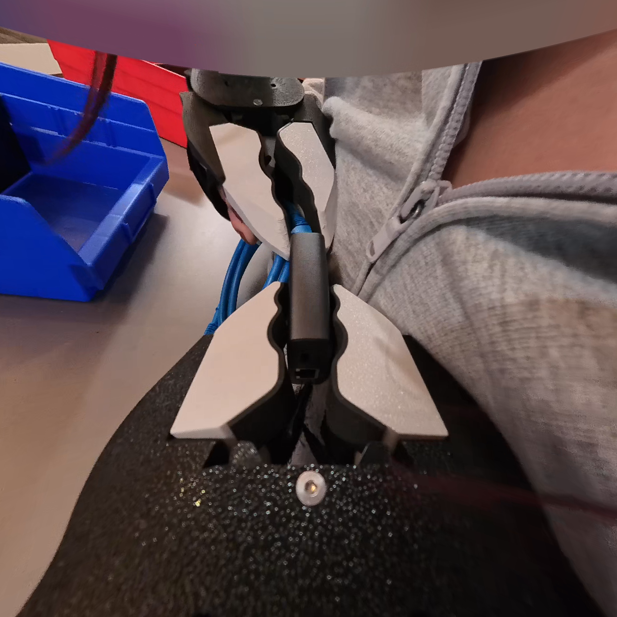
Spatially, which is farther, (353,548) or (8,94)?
(8,94)

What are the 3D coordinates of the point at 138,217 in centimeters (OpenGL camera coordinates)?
(-16.9, 9.0, -25.7)

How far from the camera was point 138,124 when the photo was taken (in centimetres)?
28.5

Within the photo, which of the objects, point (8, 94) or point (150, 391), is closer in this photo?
point (150, 391)

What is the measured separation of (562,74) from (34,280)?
0.995 ft

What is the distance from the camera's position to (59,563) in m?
0.04

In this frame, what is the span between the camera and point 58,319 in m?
0.21

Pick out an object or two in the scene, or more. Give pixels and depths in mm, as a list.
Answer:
- small black switch box [307, 293]: 108 mm
- red bin [133, 83]: 397 mm
- blue bin [76, 213]: 283 mm
- tan table [100, 367]: 193 mm

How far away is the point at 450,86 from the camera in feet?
0.29

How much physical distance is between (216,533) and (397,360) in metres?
0.06

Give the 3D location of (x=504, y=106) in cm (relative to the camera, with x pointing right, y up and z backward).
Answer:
(6.0, 6.2, -7.9)

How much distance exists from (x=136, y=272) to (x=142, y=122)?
6.69 inches

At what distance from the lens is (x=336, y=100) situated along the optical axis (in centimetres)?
15.9

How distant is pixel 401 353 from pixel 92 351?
8.98 inches

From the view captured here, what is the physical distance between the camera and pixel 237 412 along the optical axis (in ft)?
0.22

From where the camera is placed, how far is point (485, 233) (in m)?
0.08

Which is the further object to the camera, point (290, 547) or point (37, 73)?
point (37, 73)

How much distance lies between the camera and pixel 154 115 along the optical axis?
1.393 ft
